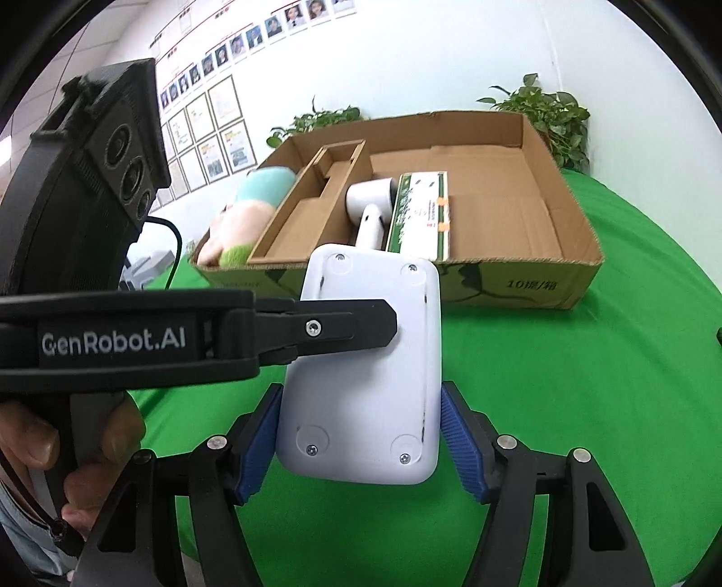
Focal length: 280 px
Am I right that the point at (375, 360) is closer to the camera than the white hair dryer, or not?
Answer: Yes
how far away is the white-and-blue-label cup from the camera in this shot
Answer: I don't see any white-and-blue-label cup in this image.
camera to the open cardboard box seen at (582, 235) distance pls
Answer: Depth: 18.3 cm.
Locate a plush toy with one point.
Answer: (244, 212)
